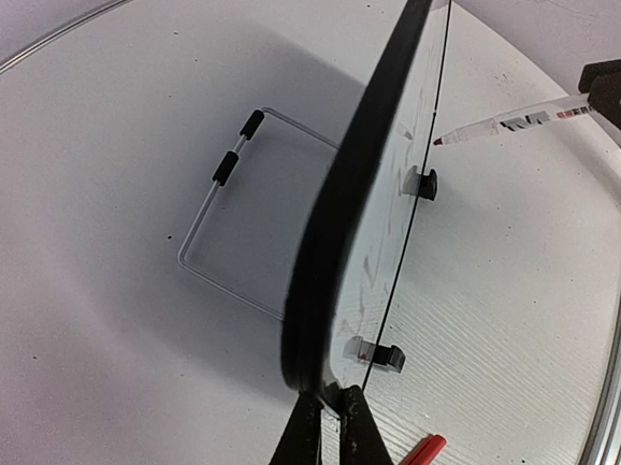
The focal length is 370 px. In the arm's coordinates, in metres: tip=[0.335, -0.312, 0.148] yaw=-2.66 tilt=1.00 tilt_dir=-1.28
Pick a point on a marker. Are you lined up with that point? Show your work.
Marker: pixel (569, 106)
Where the gripper would land if it went straight down: (271, 401)
Offset right in the picture ≈ 0.107 m
Offset up in the picture ≈ 0.116 m
Picture right, in the arm's axes = (cos(yaw), sin(yaw)) = (cos(-2.66), sin(-2.66)) = (-0.886, -0.463)
Picture up, in the arm's axes = (-sin(yaw), cos(yaw)) = (0.463, -0.886)
Move = offset right × picture right + offset up × picture up = 0.107 × (-0.886, -0.463) + 0.116 × (0.463, -0.886) = (-0.041, -0.152) m
Target = tip + move = (0.335, -0.312) + (-0.041, -0.152) = (0.294, -0.464) m
Distance to move = √((-0.041)² + (-0.152)²) = 0.157 m
Lined up (within 0.02 m)? 0.157 ≥ 0.02, so no
